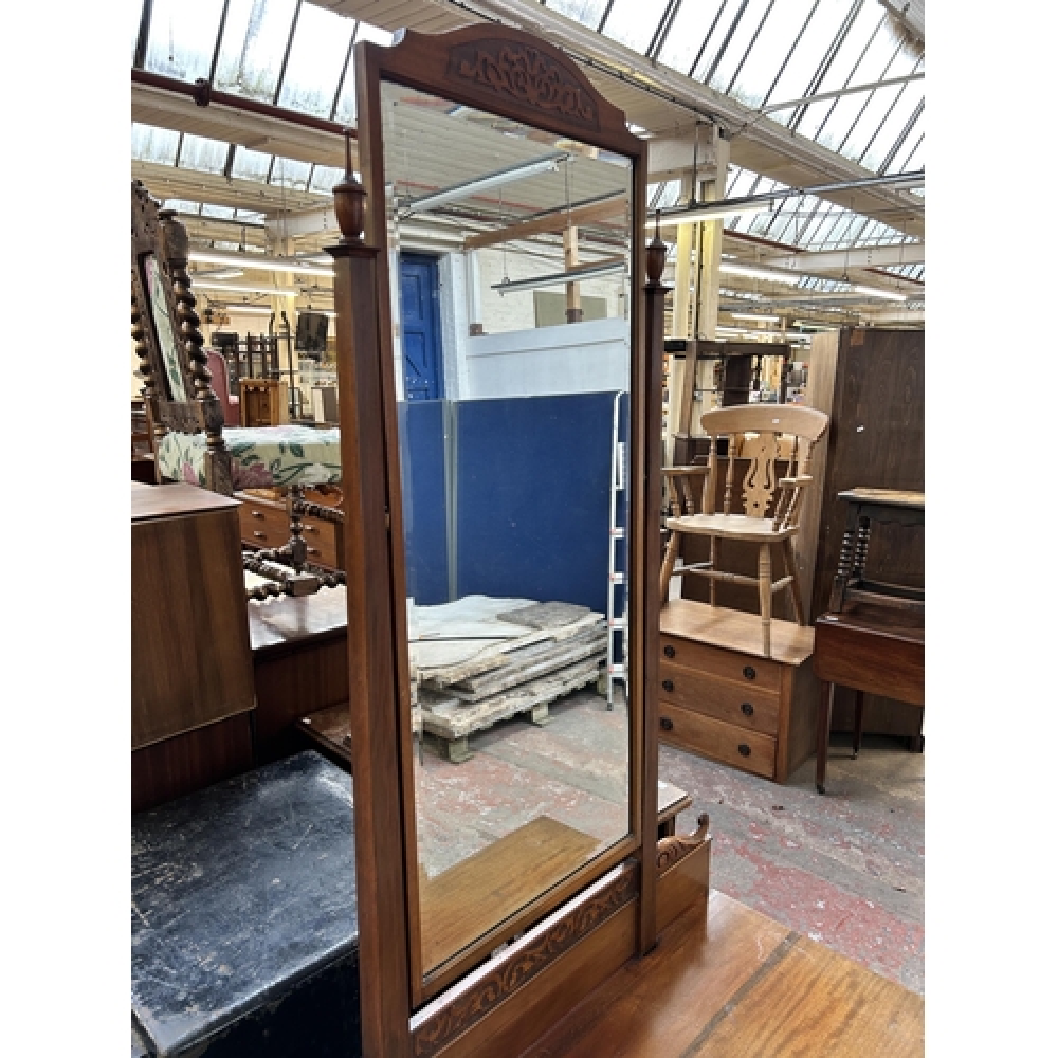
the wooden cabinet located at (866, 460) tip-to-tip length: 1.70 m.
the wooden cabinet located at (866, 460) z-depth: 4.30 m.
